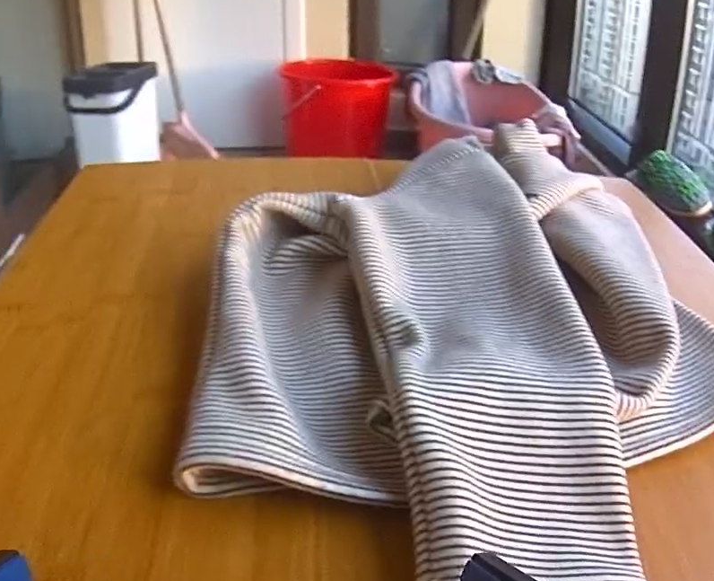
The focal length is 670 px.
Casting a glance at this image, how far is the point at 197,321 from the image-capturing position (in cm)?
37.0

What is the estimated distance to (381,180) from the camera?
56.5cm

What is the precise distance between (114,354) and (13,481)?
0.10 metres

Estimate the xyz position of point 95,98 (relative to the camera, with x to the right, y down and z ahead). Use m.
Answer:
(-0.601, -0.477, 1.476)

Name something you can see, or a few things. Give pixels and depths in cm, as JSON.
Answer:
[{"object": "grey-and-cream striped garment", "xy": [456, 333], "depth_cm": 32.2}, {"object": "red bucket", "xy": [335, 102], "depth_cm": 178.0}, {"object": "white bin", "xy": [111, 107], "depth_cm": 148.0}, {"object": "wooden table", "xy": [99, 377], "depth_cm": 32.0}]

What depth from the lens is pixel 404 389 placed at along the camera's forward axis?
0.870 ft

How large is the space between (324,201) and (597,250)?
0.17m

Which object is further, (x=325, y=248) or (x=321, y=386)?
(x=325, y=248)

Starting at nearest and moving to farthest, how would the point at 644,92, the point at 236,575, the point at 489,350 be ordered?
1. the point at 236,575
2. the point at 489,350
3. the point at 644,92

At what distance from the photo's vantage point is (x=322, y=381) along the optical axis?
0.31m

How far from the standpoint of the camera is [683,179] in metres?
1.32

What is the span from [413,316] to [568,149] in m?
1.47

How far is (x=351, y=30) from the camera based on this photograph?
202.0 cm

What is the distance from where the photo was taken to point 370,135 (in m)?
1.87

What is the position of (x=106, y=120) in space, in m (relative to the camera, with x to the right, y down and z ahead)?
(-0.582, -0.423, 1.501)

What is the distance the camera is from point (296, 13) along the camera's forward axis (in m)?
1.95

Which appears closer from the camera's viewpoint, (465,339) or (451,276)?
(465,339)

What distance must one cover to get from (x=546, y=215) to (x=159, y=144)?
1.63m
